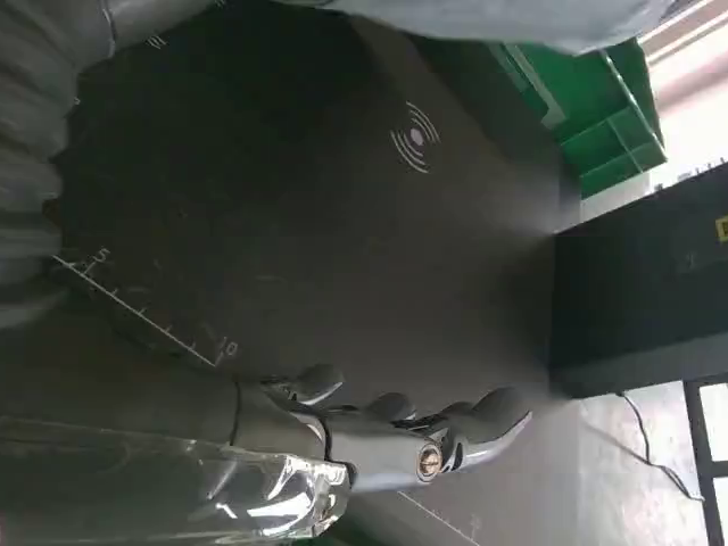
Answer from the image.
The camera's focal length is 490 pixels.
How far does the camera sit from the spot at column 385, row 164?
264 mm, roughly.
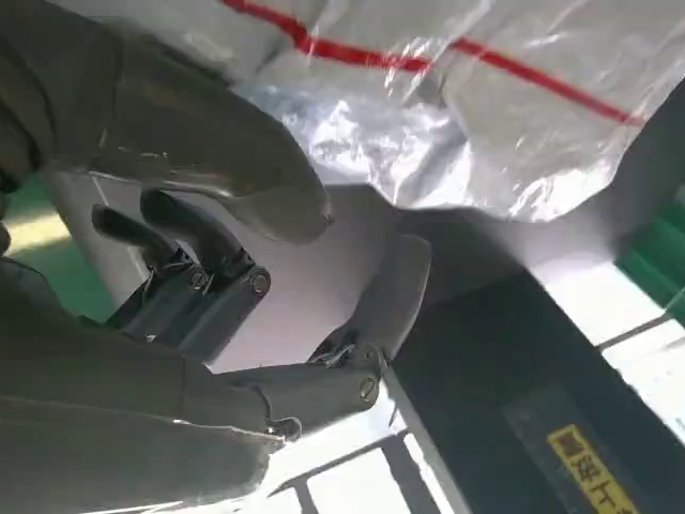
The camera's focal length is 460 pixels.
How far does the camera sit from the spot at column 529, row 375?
314 mm, roughly.
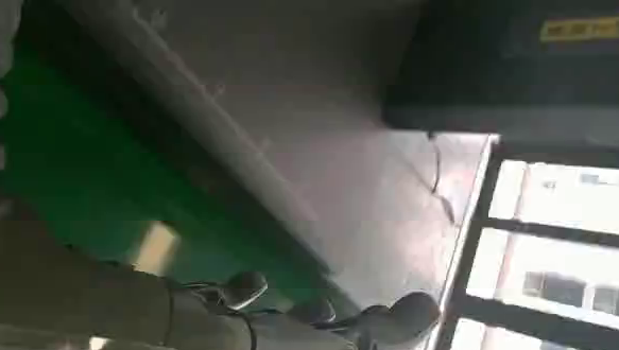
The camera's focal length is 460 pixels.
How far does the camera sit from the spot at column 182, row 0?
222 mm, roughly.
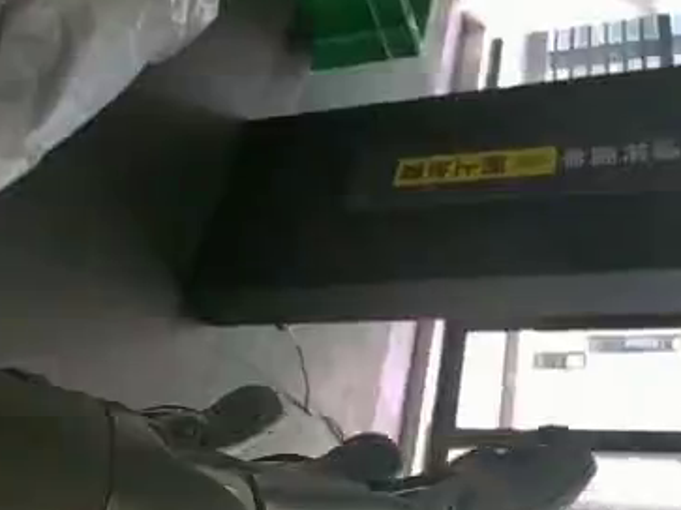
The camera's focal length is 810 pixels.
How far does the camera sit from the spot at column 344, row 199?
445 mm, roughly.
